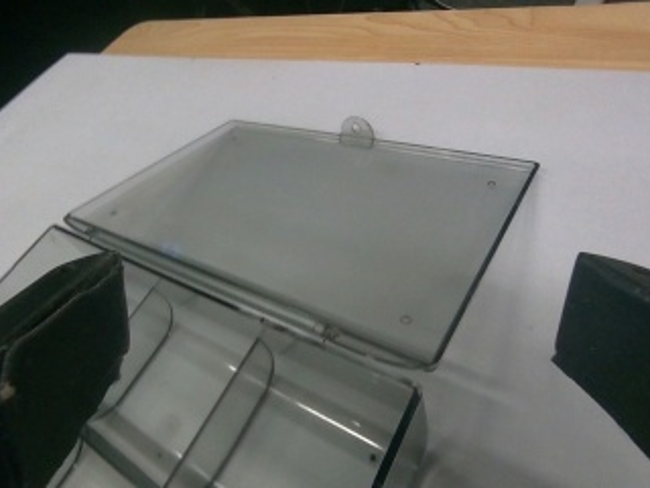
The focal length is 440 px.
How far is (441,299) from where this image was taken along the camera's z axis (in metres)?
0.175

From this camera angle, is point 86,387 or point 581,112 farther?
point 581,112

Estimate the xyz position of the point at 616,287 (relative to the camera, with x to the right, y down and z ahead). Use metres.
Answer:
(0.050, 0.007, 0.079)

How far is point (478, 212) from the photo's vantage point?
196mm

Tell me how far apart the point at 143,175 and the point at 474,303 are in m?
0.216

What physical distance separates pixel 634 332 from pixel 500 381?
8.2cm

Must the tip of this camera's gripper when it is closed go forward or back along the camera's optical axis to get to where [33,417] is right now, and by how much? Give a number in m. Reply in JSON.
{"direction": "back", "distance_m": 0.055}

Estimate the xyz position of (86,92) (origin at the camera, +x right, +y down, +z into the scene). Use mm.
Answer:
(-218, -138, 386)

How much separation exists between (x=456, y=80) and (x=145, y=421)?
235mm

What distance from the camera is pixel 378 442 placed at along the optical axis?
149 millimetres

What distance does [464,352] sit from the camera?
16.1 centimetres

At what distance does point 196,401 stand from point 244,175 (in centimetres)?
12.9

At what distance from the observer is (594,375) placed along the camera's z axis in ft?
0.278

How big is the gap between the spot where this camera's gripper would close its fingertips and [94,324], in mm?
58

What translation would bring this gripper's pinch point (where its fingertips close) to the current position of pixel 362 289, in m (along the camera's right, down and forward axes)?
(0.014, 0.013, 0.074)

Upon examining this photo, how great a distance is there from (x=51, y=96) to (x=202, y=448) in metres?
0.388

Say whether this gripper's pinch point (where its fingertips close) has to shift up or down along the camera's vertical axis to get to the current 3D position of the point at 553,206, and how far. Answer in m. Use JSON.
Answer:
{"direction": "up", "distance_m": 0.022}

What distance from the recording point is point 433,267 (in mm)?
185

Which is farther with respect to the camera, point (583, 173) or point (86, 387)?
point (583, 173)

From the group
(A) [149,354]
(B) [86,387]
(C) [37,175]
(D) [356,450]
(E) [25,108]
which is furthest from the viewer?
(E) [25,108]

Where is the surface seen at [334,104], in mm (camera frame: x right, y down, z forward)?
(5, -85, 271)

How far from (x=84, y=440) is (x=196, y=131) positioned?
19.9 centimetres

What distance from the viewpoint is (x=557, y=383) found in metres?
0.148

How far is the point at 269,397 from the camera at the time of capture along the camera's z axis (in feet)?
0.550

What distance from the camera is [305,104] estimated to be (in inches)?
10.98

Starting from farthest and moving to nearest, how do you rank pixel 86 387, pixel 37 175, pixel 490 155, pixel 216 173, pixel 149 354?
pixel 37 175 > pixel 216 173 > pixel 490 155 > pixel 149 354 > pixel 86 387
